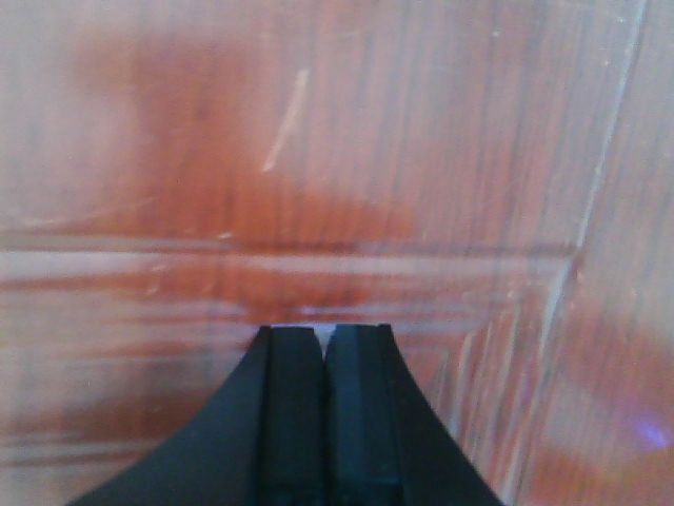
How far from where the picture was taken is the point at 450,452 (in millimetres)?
73

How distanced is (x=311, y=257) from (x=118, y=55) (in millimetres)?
61

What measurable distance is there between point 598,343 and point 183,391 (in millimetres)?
118

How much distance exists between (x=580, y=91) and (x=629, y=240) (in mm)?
51

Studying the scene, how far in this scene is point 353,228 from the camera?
129 millimetres

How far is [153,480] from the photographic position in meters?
0.06

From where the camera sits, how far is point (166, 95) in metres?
0.11

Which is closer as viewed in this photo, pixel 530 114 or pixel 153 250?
pixel 153 250

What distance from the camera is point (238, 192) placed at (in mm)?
118

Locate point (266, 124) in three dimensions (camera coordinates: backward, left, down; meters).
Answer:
(-0.116, 0.013, -0.023)

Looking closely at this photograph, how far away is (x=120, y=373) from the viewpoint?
11.9 cm

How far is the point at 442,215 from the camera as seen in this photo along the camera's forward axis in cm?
14.3

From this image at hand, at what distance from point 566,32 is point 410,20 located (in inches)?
1.60

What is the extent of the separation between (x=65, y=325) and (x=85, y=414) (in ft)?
0.07

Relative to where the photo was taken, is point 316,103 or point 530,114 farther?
point 530,114

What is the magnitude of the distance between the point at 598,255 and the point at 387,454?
118 millimetres

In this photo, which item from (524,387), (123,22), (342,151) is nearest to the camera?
(123,22)

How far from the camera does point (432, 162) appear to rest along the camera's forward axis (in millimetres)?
136

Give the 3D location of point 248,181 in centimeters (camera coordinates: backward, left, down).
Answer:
(-11.9, 1.8, -1.1)

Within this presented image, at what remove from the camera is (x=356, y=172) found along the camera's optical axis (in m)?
0.12

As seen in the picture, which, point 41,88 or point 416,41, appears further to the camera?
point 416,41

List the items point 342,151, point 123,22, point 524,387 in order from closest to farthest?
point 123,22 < point 342,151 < point 524,387

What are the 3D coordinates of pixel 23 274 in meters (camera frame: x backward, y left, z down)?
(-0.110, 0.063, 0.010)
